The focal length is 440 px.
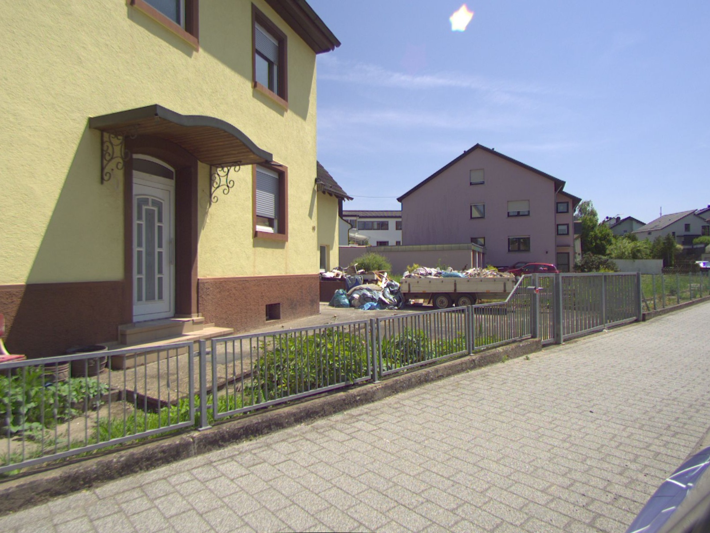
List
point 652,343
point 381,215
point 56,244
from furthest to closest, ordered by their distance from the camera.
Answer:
1. point 381,215
2. point 652,343
3. point 56,244

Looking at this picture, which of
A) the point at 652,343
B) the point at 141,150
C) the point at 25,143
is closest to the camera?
the point at 25,143

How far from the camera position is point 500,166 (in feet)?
127

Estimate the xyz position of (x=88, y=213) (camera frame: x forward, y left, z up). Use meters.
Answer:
(5.10, 3.21, 0.61)

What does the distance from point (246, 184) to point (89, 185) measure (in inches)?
130

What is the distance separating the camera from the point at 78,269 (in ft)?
16.4

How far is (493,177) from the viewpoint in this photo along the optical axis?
38.2 metres

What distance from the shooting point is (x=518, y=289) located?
281 inches

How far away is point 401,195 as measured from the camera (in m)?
40.7

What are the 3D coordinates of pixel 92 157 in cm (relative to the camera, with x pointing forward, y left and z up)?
(514, 319, 128)

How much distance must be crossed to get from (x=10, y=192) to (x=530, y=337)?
7.37 metres

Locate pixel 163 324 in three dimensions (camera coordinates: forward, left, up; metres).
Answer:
(6.00, 2.68, -0.77)

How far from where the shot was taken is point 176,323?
622 centimetres

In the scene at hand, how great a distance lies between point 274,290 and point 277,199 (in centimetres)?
194

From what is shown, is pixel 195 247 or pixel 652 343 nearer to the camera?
pixel 195 247

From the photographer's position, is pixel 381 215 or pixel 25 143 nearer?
pixel 25 143

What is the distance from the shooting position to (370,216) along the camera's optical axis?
71320 mm

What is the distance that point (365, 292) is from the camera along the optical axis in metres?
14.8

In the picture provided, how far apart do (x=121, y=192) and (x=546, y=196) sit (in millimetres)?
36444

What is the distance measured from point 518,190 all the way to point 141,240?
35786mm

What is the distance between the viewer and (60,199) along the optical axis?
187 inches

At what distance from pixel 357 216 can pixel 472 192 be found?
31641 mm
